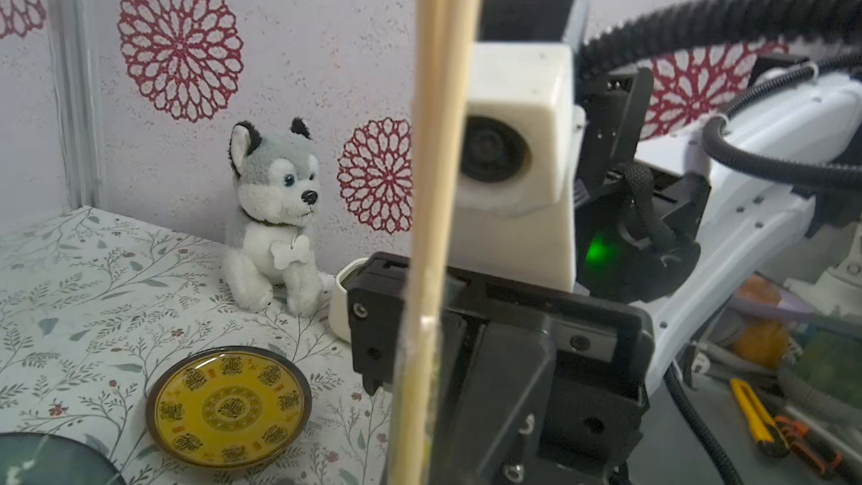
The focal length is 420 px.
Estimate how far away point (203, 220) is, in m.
0.764
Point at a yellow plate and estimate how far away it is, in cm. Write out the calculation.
Location: (227, 406)
Edge pixels: (147, 407), (310, 407)
Size in pixels = 310 − 147 = 163 px
True size ≈ 15.1 cm
Distance = focal length × true size ÷ size in pixels = 420 × 15.1 ÷ 163 = 38.9 cm
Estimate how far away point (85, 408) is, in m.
0.396
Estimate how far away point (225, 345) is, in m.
0.510
